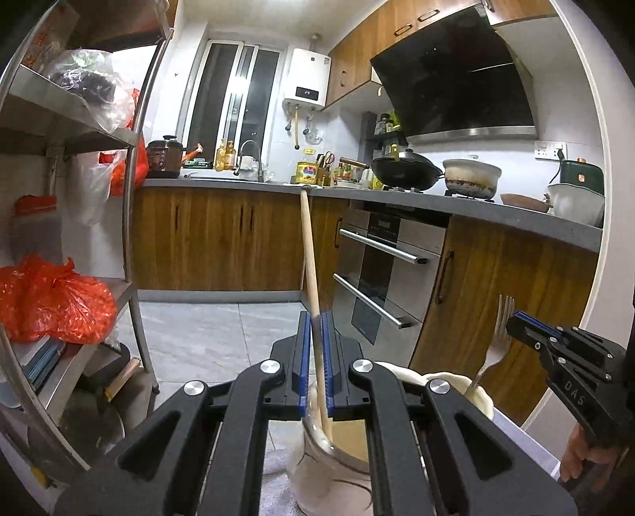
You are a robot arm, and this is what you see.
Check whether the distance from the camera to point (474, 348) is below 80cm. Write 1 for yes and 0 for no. 1
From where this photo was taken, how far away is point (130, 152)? 48cm
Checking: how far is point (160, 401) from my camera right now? 66cm
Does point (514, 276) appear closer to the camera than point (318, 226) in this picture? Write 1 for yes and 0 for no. 1
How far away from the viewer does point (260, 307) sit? 158cm
